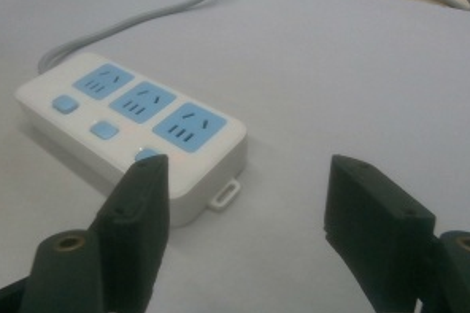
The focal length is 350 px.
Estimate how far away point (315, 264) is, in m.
0.180
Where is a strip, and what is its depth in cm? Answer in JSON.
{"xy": [135, 129], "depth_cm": 21.1}
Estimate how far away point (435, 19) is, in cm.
33.5
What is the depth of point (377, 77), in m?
0.282
